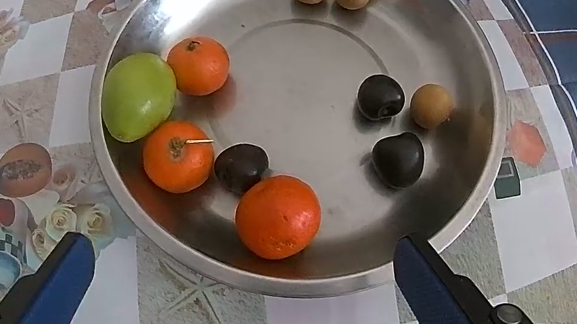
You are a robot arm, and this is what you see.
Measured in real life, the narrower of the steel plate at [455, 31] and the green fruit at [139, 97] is the green fruit.
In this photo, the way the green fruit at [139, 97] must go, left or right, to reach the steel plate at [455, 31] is right.
